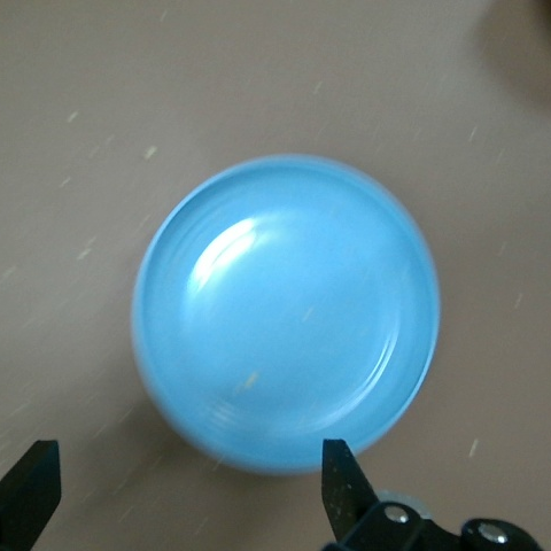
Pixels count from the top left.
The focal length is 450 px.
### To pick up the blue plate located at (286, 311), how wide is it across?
0.208 m.

